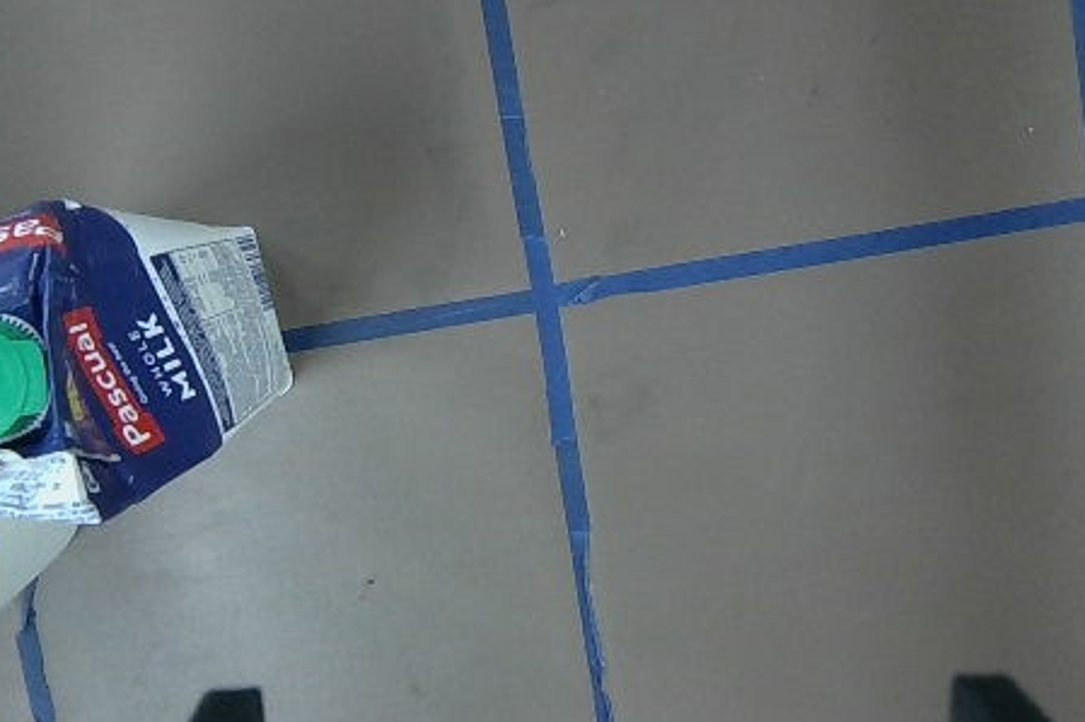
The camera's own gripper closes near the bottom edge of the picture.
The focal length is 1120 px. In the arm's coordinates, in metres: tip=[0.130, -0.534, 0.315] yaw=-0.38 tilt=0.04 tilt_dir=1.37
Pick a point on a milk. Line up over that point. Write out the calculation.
Milk: at (80, 361)
Where the gripper would land: (554, 398)
Offset right in the picture ≈ -0.131 m
Offset up in the picture ≈ 0.038 m
Picture right, in the arm's axes = (cos(yaw), sin(yaw)) = (cos(-0.38), sin(-0.38)) = (0.929, -0.371)
Picture up, in the arm's axes = (-sin(yaw), cos(yaw)) = (0.371, 0.929)
Move = offset right × picture right + offset up × picture up = -0.131 × (0.929, -0.371) + 0.038 × (0.371, 0.929) = (-0.108, 0.084) m
Target = tip + move = (0.130, -0.534) + (-0.108, 0.084) = (0.022, -0.450) m
Length of the move = √((-0.108)² + 0.084²) = 0.137 m
Lined up to begin with (within 0.02 m)? 0.137 ≥ 0.02, so no
